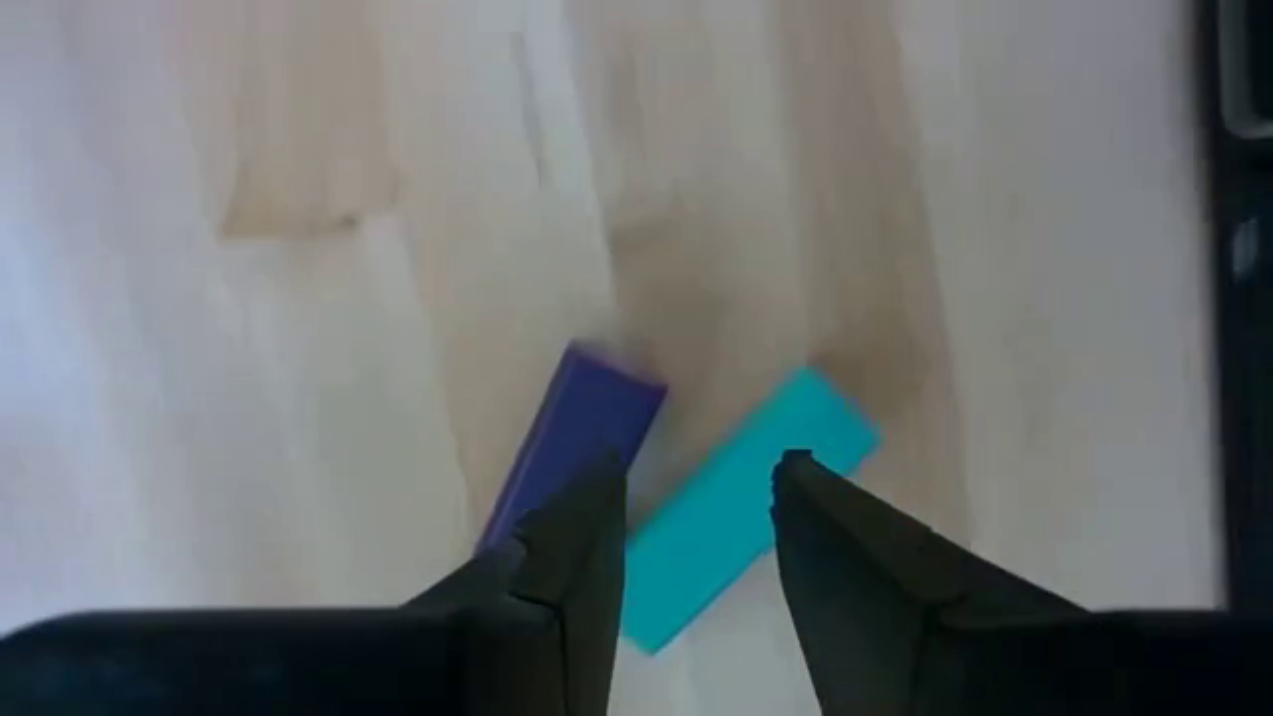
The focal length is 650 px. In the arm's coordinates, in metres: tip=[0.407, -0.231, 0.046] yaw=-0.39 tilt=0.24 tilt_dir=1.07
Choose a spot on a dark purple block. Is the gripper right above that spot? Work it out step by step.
Dark purple block: pixel (577, 438)
Going straight down, the gripper lands at: (679, 421)
Gap right in the image ≈ -0.024 m
Gap up in the image ≈ -0.002 m
Image right, in the arm's axes = (cos(yaw), sin(yaw)) = (cos(-0.39), sin(-0.39)) = (0.925, -0.380)
Image up, in the arm's axes = (-sin(yaw), cos(yaw)) = (0.380, 0.925)
Move = gap right · image right + gap up · image up = -0.024 · (0.925, -0.380) + (-0.002) · (0.380, 0.925) = (-0.023, 0.007) m
Goal = tip + move = (0.407, -0.231) + (-0.023, 0.007) = (0.384, -0.224) m
Length of the move = √((-0.023)² + 0.007²) = 0.024 m
Lined up (within 0.02 m)? 0.024 ≥ 0.02, so no
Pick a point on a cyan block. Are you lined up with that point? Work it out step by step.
Cyan block: pixel (746, 506)
Going straight down, the gripper lands at: (679, 421)
Gap right in the image ≈ 0.015 m
Gap up in the image ≈ -0.019 m
Image right, in the arm's axes = (cos(yaw), sin(yaw)) = (cos(-0.39), sin(-0.39)) = (0.925, -0.380)
Image up, in the arm's axes = (-sin(yaw), cos(yaw)) = (0.380, 0.925)
Move = gap right · image right + gap up · image up = 0.015 · (0.925, -0.380) + (-0.019) · (0.380, 0.925) = (0.007, -0.023) m
Goal = tip + move = (0.407, -0.231) + (0.007, -0.023) = (0.414, -0.254) m
Length of the move = √(0.007² + (-0.023)²) = 0.024 m
Lined up (within 0.02 m)? 0.024 ≥ 0.02, so no
